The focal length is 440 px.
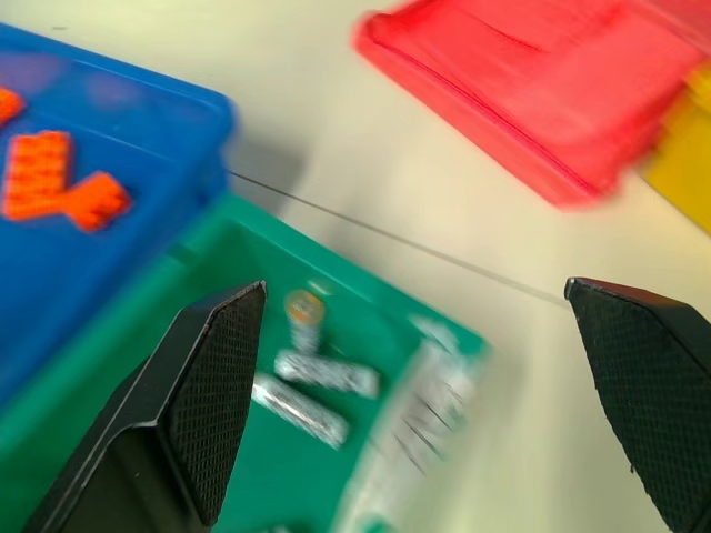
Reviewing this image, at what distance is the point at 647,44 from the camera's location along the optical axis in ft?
1.068

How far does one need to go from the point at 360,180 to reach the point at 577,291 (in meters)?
0.209

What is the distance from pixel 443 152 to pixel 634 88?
0.144 m

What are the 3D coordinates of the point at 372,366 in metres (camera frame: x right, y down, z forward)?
(0.010, 0.050, 0.215)

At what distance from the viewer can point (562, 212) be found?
0.946ft

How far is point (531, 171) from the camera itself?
29.0 centimetres

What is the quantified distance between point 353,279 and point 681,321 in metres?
0.119

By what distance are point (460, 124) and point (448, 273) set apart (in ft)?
0.391

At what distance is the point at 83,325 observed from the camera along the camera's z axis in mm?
183

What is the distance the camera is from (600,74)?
0.318 m

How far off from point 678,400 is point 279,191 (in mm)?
246

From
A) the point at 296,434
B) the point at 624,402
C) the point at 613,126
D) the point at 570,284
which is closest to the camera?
the point at 624,402

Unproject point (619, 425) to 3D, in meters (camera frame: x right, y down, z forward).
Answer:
(0.049, 0.030, 0.081)

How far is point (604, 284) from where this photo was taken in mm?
91

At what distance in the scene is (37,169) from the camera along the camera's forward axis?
26.9 cm

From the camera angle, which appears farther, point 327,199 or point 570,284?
point 327,199

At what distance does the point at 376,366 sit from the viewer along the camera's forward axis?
214mm

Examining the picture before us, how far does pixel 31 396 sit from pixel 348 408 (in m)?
0.131

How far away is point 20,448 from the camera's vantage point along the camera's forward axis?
0.142m

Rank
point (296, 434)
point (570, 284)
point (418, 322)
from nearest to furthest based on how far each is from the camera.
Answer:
point (570, 284), point (418, 322), point (296, 434)

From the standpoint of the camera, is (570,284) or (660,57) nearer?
(570,284)

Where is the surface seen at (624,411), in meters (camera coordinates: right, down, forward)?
(0.049, 0.026, 0.079)

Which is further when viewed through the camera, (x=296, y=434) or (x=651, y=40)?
(x=651, y=40)
